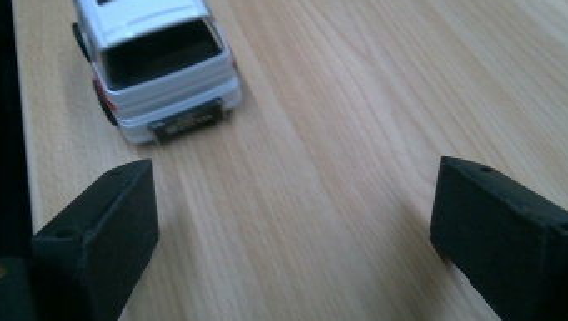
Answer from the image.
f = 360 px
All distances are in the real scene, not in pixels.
Tell me how far it is between the spot at (x=555, y=212) and the spot at (x=307, y=212). Answer: Approx. 59 millimeters.
Estimate how far from the lens the spot at (x=383, y=143) is. Answer: Approx. 120 millimeters.
Can you tell how far the spot at (x=164, y=253) is from the camera? Answer: Approx. 101 millimeters.
